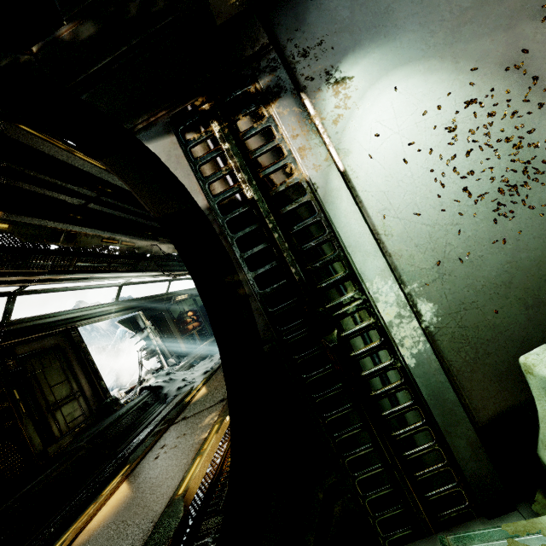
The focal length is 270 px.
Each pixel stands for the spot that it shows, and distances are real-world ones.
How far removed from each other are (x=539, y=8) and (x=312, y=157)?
1.38 m

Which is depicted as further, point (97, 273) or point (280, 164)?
point (97, 273)

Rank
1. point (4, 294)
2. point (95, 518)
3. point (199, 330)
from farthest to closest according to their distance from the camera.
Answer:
point (199, 330), point (4, 294), point (95, 518)

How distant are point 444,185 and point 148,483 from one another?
478 centimetres

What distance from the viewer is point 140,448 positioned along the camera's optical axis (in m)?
5.08

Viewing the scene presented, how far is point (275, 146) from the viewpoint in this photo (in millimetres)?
1585

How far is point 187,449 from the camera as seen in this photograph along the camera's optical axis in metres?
4.16

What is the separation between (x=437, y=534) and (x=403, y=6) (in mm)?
2919

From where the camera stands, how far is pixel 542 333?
4.74 feet

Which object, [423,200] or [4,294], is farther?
[4,294]

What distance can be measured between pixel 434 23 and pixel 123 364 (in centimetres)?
2668

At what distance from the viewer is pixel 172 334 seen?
12680 millimetres

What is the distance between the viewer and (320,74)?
61.0 inches

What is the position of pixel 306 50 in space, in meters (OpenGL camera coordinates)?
(0.19, 1.27, -1.56)

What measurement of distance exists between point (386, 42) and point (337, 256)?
1209 millimetres

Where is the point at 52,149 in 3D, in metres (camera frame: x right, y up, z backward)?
(-3.07, 1.71, -3.80)

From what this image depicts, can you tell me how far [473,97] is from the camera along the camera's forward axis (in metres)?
1.46

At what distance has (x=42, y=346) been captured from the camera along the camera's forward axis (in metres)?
6.96

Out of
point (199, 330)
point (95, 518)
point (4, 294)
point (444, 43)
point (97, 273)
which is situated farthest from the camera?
point (199, 330)

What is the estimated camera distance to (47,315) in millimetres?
7035

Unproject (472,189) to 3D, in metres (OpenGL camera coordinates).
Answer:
(1.07, 0.45, -1.47)

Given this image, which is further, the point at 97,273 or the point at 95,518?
the point at 97,273

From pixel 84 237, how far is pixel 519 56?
759 cm
